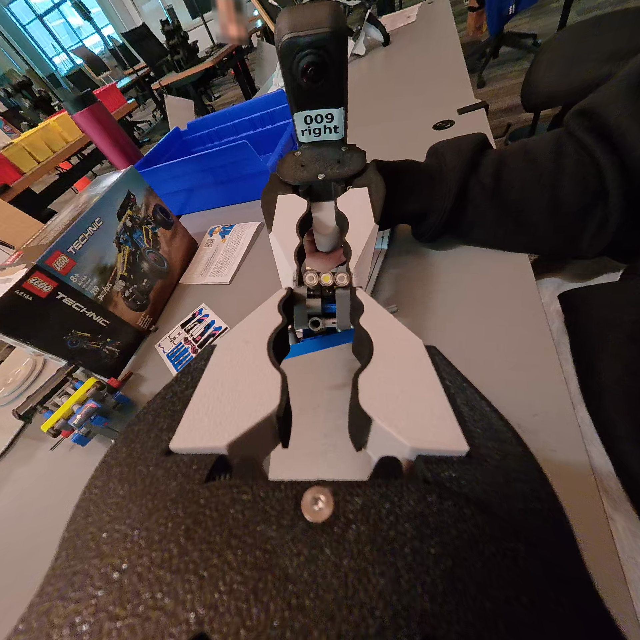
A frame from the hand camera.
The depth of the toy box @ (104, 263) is 32.5cm.
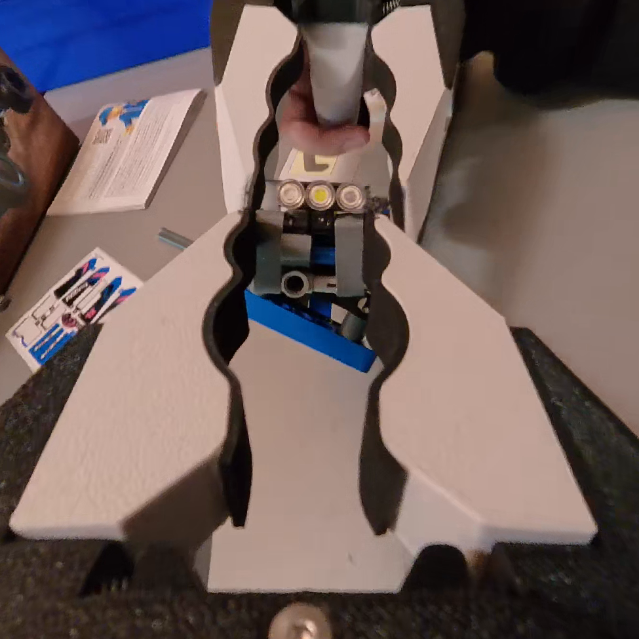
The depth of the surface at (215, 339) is 9.6cm.
